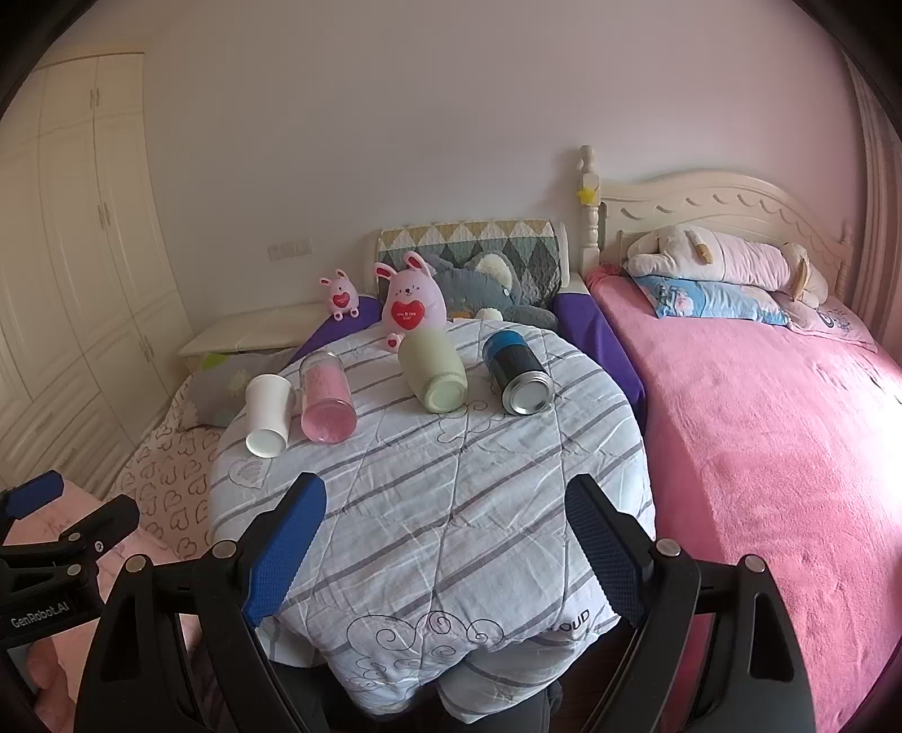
Suppose the image is mirrored top-to-bottom; is the white paper cup at pixel 269,414 then positioned lower in it than the pink plush rabbit?
(A) no
(B) yes
(A)
Moving sideways at a steady speed, the white paper cup at pixel 269,414 would exit the picture slowest by heading which way, left or right?
(A) left
(B) right
(B)
In a pixel editor, which arrow, left or right, would you hold to drag a marker placed on the pale green cup at pixel 434,371 over to the white paper cup at pixel 269,414?
(A) left
(B) right
(A)
A robot must reject the incorrect claim about distance to the camera. Which does it reject: the white paper cup at pixel 269,414 is nearer or the pink plush rabbit is nearer?
(A) the white paper cup is nearer
(B) the pink plush rabbit is nearer
(B)
